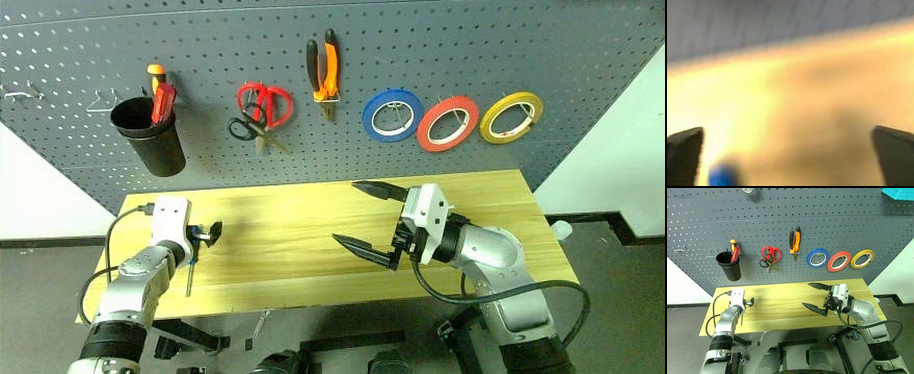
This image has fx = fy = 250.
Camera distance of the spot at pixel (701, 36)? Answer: 0.233 metres
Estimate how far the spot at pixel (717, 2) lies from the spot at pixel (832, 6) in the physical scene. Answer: 0.102 metres
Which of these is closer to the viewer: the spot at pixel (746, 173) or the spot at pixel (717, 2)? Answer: the spot at pixel (746, 173)
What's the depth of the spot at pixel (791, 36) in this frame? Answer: 0.254 metres
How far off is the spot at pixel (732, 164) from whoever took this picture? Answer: 0.182 metres
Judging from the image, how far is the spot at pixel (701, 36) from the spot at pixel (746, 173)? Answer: 0.136 metres
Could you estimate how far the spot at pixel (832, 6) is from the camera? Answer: 0.234 metres
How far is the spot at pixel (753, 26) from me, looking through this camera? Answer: 0.236 metres
